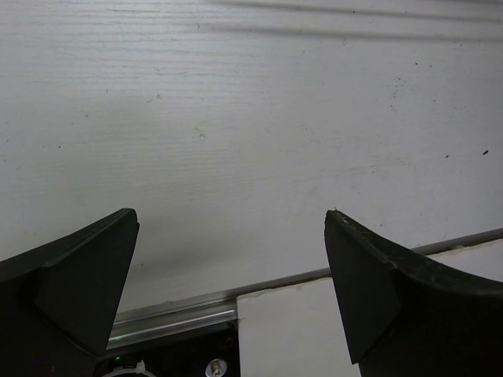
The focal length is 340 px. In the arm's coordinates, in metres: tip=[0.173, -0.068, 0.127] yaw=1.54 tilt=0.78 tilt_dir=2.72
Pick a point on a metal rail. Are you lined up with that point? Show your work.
Metal rail: at (188, 316)
Going straight down, the gripper lands at: (179, 175)
Gap right in the picture ≈ 0.004 m
Gap up in the picture ≈ -0.119 m
Picture right, in the arm's axes = (cos(yaw), sin(yaw)) = (cos(1.54), sin(1.54)) = (0.031, 1.000)
Picture up, in the arm's axes = (-sin(yaw), cos(yaw)) = (-1.000, 0.031)
Move = gap right · picture right + gap up · picture up = 0.004 · (0.031, 1.000) + (-0.119) · (-1.000, 0.031) = (0.119, 0.000) m
Goal = tip + move = (0.173, -0.068) + (0.119, 0.000) = (0.292, -0.068) m
Distance to move = √(0.119² + 0.000²) = 0.119 m
Lined up (within 0.02 m)? 0.119 ≥ 0.02, so no
